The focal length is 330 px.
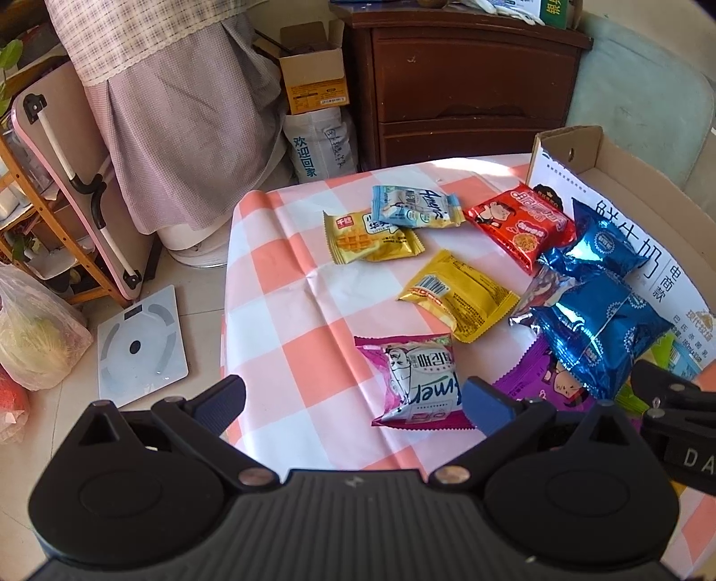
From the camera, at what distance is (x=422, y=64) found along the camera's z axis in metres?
0.46

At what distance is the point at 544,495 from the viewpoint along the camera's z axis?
4.8cm

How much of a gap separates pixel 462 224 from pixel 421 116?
14.00 inches

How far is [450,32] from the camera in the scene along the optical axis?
403 mm

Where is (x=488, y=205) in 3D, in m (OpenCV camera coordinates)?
(0.128, -0.090, 0.292)

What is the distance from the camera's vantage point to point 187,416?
7.9 cm

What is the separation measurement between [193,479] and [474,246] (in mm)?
298

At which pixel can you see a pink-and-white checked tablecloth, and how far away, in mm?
[287,286], 292 mm

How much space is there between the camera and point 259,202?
0.36 meters

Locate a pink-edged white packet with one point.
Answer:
(416,380)

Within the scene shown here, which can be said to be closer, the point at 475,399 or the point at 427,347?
the point at 475,399

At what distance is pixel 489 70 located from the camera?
1.537ft

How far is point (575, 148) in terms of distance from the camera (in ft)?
1.06

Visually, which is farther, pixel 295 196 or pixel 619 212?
pixel 295 196

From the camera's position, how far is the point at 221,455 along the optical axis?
0.07 meters

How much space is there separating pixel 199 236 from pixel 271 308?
506 mm

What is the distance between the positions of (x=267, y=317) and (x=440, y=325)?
0.467 feet

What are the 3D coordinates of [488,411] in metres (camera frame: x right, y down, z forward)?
(0.047, 0.039, 0.105)

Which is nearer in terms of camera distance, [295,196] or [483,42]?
[295,196]

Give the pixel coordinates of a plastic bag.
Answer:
[36,339]

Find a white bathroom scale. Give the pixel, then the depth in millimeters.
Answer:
[141, 344], 634 millimeters
